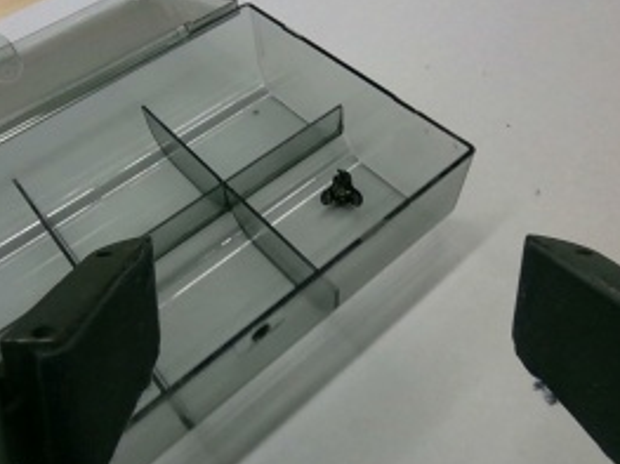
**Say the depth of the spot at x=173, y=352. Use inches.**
Approximately 7.0 in

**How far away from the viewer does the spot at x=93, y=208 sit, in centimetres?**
Approximately 21.5 cm

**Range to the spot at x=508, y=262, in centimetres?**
Approximately 19.5 cm

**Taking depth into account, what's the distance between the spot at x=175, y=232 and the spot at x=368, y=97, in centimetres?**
Approximately 8.9 cm

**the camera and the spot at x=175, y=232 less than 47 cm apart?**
Yes

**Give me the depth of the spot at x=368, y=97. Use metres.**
Approximately 0.194 m

